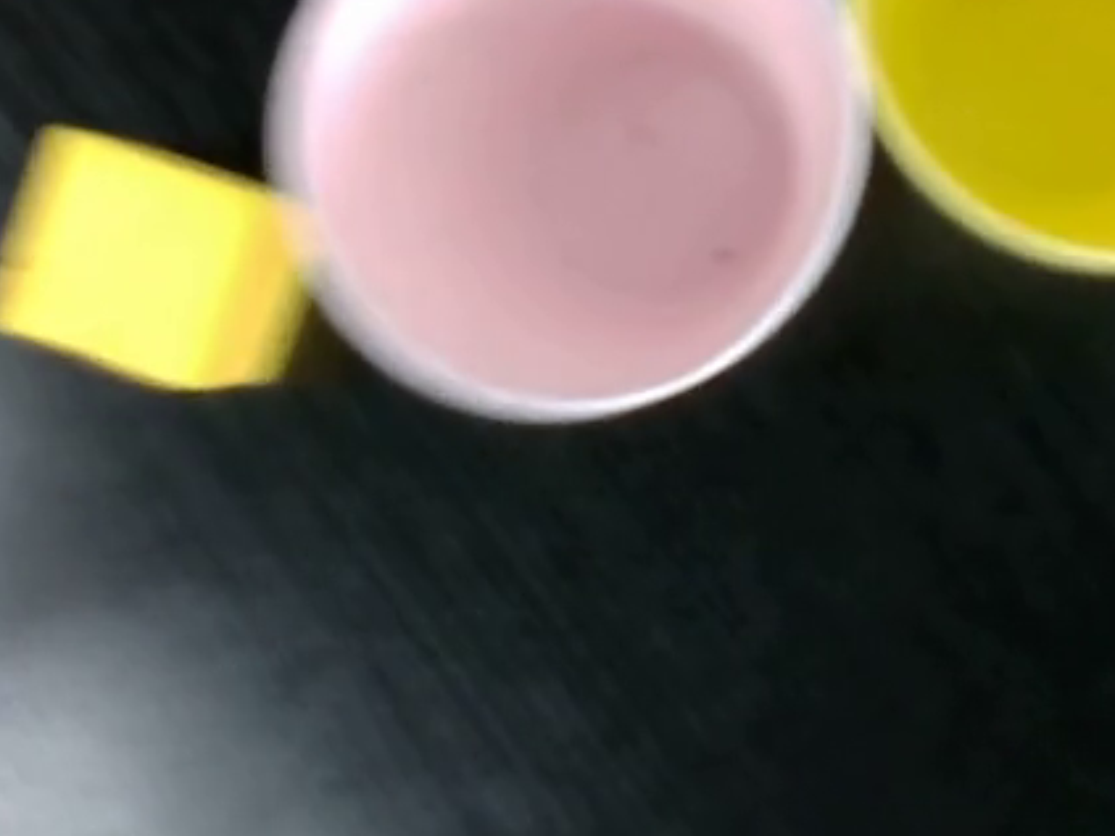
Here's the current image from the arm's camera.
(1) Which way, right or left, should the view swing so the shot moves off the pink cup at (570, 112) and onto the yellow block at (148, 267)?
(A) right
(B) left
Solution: B
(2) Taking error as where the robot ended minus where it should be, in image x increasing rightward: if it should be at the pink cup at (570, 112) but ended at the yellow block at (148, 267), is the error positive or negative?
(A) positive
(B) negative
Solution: B
